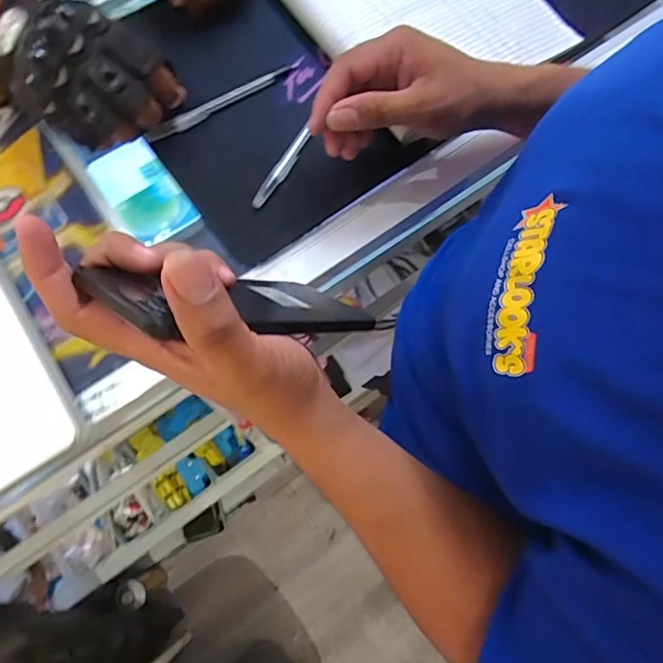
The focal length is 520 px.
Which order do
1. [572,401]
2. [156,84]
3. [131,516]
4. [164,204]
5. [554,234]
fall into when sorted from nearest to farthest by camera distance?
[572,401]
[554,234]
[156,84]
[164,204]
[131,516]

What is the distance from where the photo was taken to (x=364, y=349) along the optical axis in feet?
3.776

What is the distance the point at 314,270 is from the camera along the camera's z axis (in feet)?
1.383

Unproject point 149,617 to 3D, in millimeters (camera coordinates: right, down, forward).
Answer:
(-416, 655, 1186)

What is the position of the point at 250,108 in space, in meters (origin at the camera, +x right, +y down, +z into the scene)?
(-0.074, -0.204, 0.473)

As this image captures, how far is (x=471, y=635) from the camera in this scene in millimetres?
301

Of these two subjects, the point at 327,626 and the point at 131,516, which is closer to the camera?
the point at 131,516

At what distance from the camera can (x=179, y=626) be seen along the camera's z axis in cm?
119.6

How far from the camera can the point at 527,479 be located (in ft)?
0.769

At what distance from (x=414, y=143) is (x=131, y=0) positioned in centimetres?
32.9

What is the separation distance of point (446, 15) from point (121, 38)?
29.9 cm

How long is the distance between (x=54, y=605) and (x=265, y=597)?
48.1 cm

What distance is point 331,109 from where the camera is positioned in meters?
0.355

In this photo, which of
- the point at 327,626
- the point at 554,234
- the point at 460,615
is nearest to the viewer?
the point at 554,234

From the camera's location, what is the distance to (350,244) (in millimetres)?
429

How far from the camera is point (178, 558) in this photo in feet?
4.160

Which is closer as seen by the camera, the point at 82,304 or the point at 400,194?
the point at 82,304

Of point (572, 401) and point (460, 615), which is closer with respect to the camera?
point (572, 401)

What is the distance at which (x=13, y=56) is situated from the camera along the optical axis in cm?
39.5

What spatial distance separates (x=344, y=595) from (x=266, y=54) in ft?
4.008

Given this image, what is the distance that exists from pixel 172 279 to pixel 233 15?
1.295 ft

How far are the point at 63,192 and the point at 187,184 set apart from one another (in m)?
0.104

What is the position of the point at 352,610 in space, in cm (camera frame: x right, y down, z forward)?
(5.1, 68.0, 126.6)
